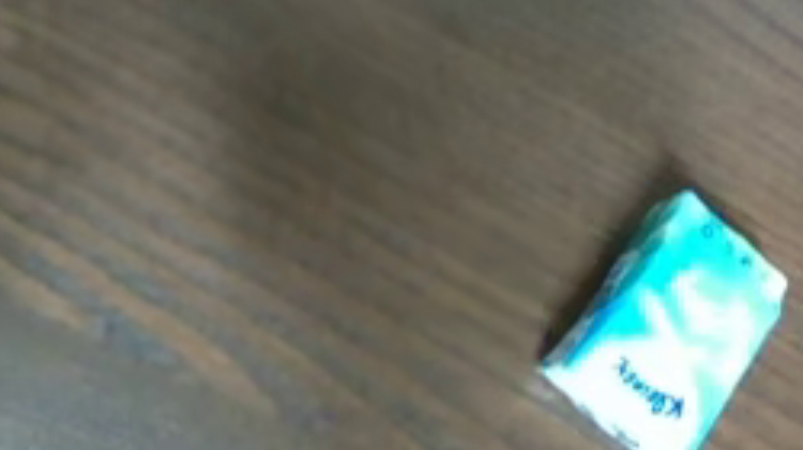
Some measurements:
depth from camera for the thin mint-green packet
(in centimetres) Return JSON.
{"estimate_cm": 32.8}
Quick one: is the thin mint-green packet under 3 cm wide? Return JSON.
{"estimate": false}
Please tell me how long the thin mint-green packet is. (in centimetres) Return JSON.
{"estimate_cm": 7.6}
